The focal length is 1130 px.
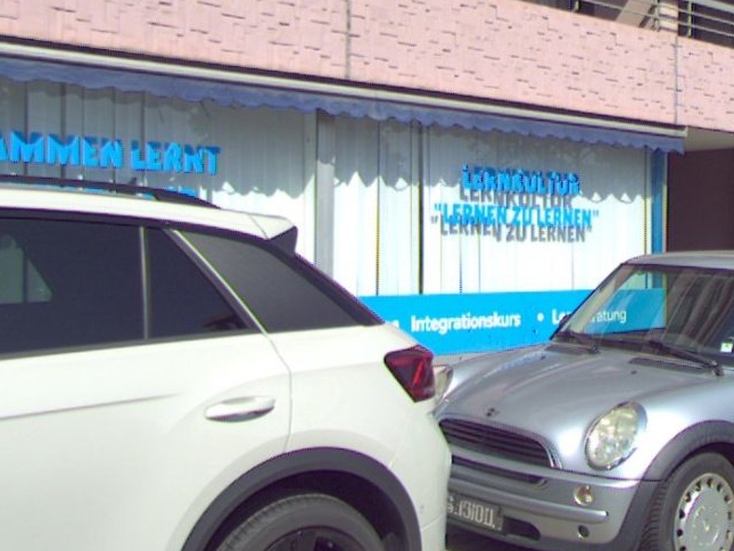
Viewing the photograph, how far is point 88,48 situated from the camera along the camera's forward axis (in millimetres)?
7522

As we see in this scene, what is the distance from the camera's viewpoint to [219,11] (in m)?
8.25

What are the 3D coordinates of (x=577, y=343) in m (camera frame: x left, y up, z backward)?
(-1.06, -0.33, -5.61)

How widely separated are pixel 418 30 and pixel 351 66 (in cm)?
80

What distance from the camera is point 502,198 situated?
10.5 meters

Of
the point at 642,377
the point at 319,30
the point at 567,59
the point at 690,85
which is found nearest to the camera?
the point at 642,377

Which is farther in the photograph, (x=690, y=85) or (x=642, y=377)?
(x=690, y=85)

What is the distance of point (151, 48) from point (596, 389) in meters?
4.46

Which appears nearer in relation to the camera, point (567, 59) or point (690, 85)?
point (567, 59)

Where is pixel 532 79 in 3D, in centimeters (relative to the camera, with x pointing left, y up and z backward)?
(-153, 174, -1026)

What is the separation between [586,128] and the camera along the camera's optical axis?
34.7 feet

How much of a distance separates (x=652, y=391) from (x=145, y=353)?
2.41 metres

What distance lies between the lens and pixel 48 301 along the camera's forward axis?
3.05 meters

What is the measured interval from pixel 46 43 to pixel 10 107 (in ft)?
2.12

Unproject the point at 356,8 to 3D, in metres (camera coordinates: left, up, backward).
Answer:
(0.07, 2.05, -9.04)

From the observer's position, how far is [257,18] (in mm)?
8463

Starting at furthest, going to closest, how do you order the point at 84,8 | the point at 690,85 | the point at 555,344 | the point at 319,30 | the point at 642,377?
1. the point at 690,85
2. the point at 319,30
3. the point at 84,8
4. the point at 555,344
5. the point at 642,377

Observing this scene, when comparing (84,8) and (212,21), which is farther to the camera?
(212,21)

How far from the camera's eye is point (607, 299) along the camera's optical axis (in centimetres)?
611

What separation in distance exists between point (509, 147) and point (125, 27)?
13.3ft

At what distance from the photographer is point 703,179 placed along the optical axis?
53.6ft

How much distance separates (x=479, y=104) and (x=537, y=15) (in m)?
1.26

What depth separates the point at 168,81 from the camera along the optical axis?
787 cm
